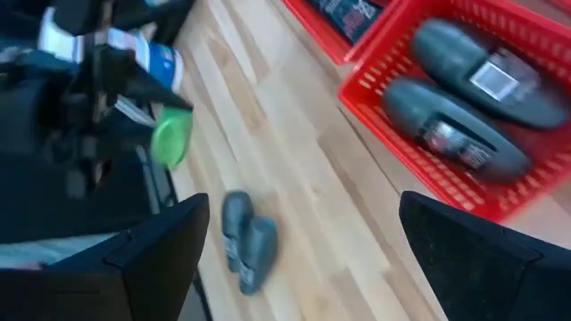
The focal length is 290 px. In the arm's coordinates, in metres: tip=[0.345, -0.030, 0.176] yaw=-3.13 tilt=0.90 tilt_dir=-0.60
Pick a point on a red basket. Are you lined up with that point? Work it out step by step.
Red basket: at (500, 193)
Where the gripper would land, going straight down: (457, 199)
Offset right in the image: about 0.030 m
Offset up in the image: about 0.006 m
Image right, in the arm's axes = (cos(yaw), sin(yaw)) = (cos(-3.13), sin(-3.13)) = (-1.000, -0.012)
Image up, in the arm's axes = (-sin(yaw), cos(yaw)) = (0.012, -1.000)
Move = offset right * image right + offset up * image up = 0.030 * (-1.000, -0.012) + 0.006 * (0.012, -1.000) = (-0.030, -0.006) m
Target = tip + move = (0.345, -0.030) + (-0.030, -0.006) = (0.315, -0.036) m
Distance to move = sqrt((-0.030)^2 + (-0.006)^2) = 0.031 m
Lined up (within 0.02 m)? 0.031 >= 0.02, so no
